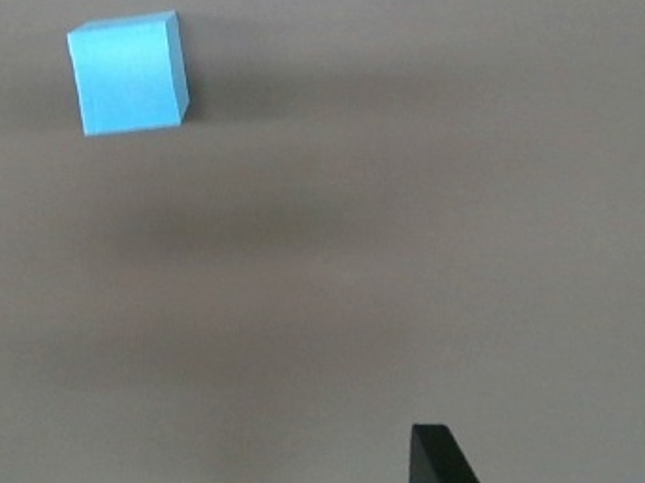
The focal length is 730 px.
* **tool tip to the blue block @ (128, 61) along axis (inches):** 10
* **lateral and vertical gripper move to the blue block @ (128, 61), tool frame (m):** 0.06 left and 0.10 up
